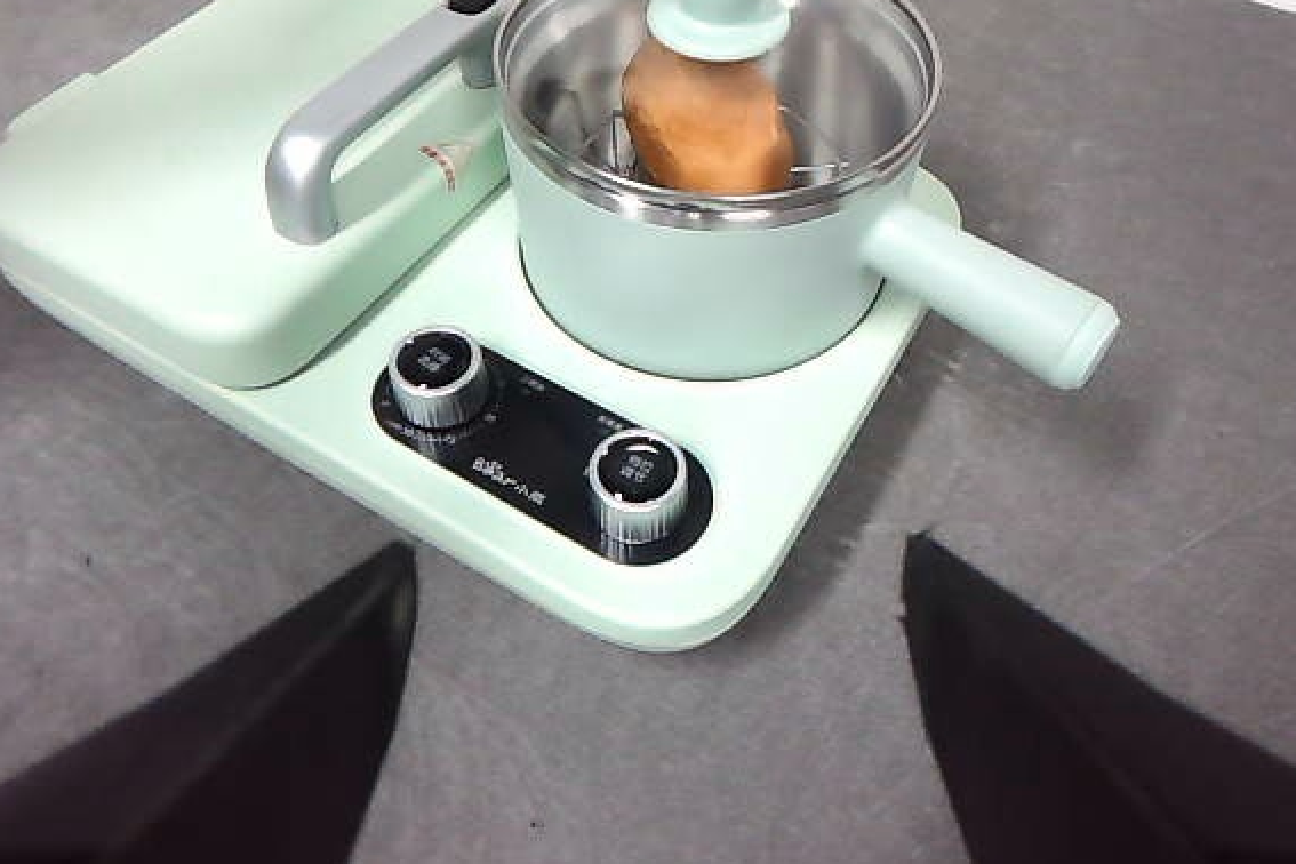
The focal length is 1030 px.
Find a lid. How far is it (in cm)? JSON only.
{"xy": [853, 65], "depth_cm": 39.8}
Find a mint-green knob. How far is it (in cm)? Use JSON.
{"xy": [721, 14], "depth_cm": 33.1}
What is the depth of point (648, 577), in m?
0.333
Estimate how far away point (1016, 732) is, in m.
0.090
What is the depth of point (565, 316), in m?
0.390
